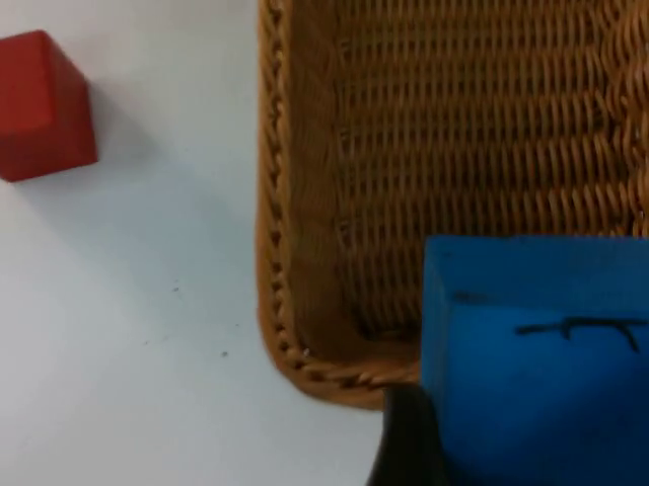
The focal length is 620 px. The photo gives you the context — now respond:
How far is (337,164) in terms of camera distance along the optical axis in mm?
303

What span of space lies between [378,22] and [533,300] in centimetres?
26.1

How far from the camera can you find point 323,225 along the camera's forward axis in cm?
28.5

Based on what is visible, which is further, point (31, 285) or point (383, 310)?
point (31, 285)

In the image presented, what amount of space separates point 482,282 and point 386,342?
0.574 ft

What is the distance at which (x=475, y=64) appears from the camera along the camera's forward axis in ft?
1.024

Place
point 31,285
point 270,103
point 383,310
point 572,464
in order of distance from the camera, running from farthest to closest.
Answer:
point 31,285
point 383,310
point 270,103
point 572,464

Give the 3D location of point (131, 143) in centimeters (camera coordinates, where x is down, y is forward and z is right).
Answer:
(-6.1, 32.3, -10.0)

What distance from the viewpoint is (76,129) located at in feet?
0.981

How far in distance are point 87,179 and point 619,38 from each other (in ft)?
0.892

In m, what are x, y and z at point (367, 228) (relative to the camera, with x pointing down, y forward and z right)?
(-0.015, 0.294, 0.021)

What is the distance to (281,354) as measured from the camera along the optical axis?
0.229 metres

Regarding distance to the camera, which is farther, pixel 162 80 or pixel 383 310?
pixel 162 80

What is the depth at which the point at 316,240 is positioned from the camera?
27.5 centimetres

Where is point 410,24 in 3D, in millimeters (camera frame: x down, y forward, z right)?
(-121, 319, 44)

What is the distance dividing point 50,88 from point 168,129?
2.43 inches

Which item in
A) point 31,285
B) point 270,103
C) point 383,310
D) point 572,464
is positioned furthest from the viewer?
point 31,285

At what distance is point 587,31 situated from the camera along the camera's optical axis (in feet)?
1.028

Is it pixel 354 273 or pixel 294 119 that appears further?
pixel 354 273

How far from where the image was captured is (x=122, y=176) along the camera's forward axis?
0.319 metres

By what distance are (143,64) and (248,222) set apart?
0.349 ft

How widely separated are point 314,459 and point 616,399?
0.693 ft

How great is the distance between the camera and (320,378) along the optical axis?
0.738ft
